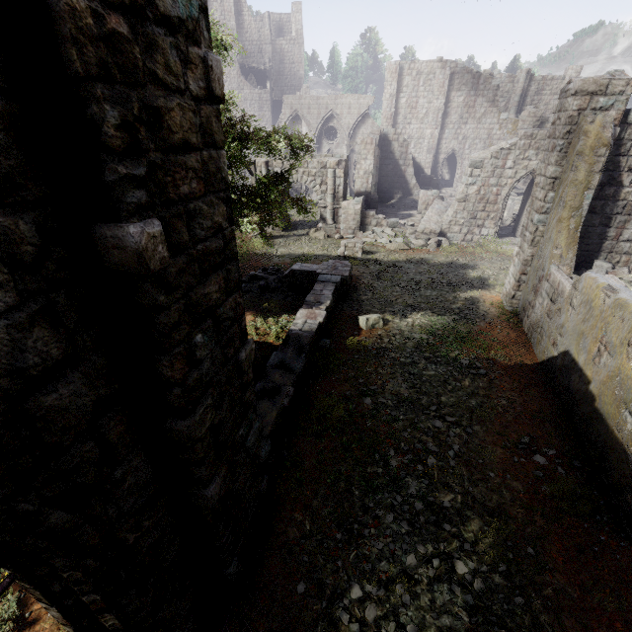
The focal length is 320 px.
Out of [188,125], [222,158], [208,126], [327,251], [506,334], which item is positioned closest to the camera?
[188,125]

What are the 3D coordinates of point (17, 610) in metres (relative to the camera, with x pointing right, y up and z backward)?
(-4.01, -3.96, -4.24)

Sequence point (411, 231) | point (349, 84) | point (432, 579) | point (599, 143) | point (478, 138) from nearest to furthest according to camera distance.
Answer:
point (432, 579), point (599, 143), point (411, 231), point (478, 138), point (349, 84)

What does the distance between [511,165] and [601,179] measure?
9.14m

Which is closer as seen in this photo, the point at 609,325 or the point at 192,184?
the point at 192,184

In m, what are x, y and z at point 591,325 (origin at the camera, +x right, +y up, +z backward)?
(6.09, -0.21, -6.99)

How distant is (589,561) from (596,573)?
17 centimetres

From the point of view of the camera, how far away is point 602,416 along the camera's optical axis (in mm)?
6137

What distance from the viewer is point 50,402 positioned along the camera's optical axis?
1.85 m

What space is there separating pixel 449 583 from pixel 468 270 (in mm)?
14466

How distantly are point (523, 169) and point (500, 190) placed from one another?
1439mm

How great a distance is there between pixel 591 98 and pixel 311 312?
9.96 meters

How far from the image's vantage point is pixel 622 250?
10547 millimetres

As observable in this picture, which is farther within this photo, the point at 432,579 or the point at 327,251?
the point at 327,251

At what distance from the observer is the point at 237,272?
10.8 ft

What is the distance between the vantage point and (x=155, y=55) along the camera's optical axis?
1.92m

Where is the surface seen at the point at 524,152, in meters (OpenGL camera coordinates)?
(11.39, 8.91, -17.23)

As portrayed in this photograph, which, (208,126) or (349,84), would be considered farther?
(349,84)

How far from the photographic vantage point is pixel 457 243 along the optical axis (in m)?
20.1

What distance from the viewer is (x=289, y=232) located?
23016 millimetres

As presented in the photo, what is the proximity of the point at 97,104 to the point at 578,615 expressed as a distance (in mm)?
7470

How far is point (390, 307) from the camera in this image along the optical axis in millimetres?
12539

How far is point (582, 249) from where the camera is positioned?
10836 millimetres
